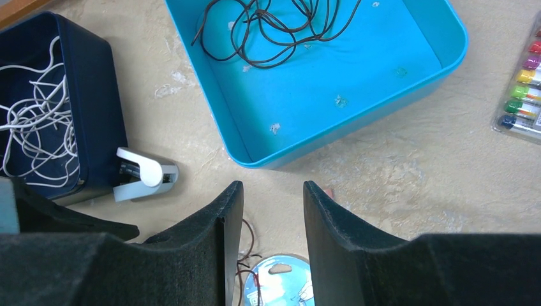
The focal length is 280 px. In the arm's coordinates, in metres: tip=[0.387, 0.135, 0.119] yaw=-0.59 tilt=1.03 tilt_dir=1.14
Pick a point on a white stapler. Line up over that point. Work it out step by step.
White stapler: pixel (152, 169)
Going straight down, the gripper lands at: (304, 187)
Error right in the image ~ -0.141 m
Error up in the image ~ 0.019 m
Image right, in the arm's axes = (cos(yaw), sin(yaw)) = (cos(-0.59), sin(-0.59)) = (0.831, -0.556)
Image up, in the arm's axes = (-sin(yaw), cos(yaw)) = (0.556, 0.831)
Move = error right * image right + error up * image up = -0.141 * (0.831, -0.556) + 0.019 * (0.556, 0.831) = (-0.107, 0.094) m
Target = tip + move = (0.387, 0.135) + (-0.107, 0.094) = (0.280, 0.229) m
Length of the move = sqrt((-0.107)**2 + 0.094**2) = 0.142 m
Lined up already (within 0.02 m)? 0.142 >= 0.02, so no
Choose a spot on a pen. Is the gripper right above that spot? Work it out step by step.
Pen: pixel (519, 125)
Going straight down, the gripper lands at: (304, 187)
Error right in the image ~ 0.166 m
Error up in the image ~ 0.045 m
Image right, in the arm's axes = (cos(yaw), sin(yaw)) = (cos(-0.59), sin(-0.59)) = (0.831, -0.556)
Image up, in the arm's axes = (-sin(yaw), cos(yaw)) = (0.556, 0.831)
Move = error right * image right + error up * image up = 0.166 * (0.831, -0.556) + 0.045 * (0.556, 0.831) = (0.163, -0.055) m
Target = tip + move = (0.387, 0.135) + (0.163, -0.055) = (0.550, 0.080) m
Length of the move = sqrt(0.163**2 + (-0.055)**2) = 0.172 m
Lined up (within 0.02 m)? 0.172 >= 0.02, so no
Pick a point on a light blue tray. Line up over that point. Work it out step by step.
Light blue tray: pixel (384, 65)
Going straight down, the gripper lands at: (304, 187)
Error right in the image ~ 0.074 m
Error up in the image ~ 0.106 m
Image right, in the arm's axes = (cos(yaw), sin(yaw)) = (cos(-0.59), sin(-0.59)) = (0.831, -0.556)
Image up, in the arm's axes = (-sin(yaw), cos(yaw)) = (0.556, 0.831)
Move = error right * image right + error up * image up = 0.074 * (0.831, -0.556) + 0.106 * (0.556, 0.831) = (0.120, 0.047) m
Target = tip + move = (0.387, 0.135) + (0.120, 0.047) = (0.507, 0.182) m
Length of the move = sqrt(0.120**2 + 0.047**2) = 0.129 m
Lined up already (within 0.02 m)? 0.129 >= 0.02, so no
